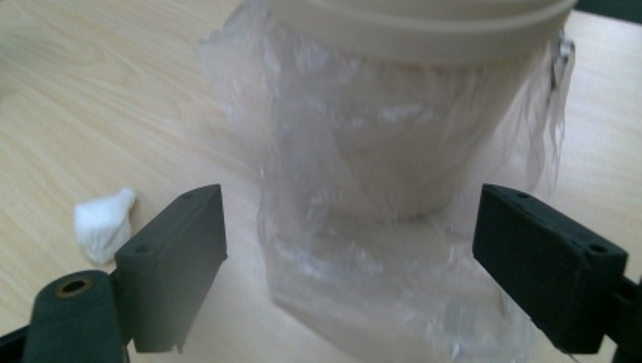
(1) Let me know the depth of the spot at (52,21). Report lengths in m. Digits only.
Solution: 0.383
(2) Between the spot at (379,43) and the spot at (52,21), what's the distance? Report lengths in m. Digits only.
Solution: 0.454
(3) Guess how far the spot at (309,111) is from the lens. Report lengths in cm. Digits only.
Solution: 14.0
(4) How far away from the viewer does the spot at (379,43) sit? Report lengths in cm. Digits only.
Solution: 10.9
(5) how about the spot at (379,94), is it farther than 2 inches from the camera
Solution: yep
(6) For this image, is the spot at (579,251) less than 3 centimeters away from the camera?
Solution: nope
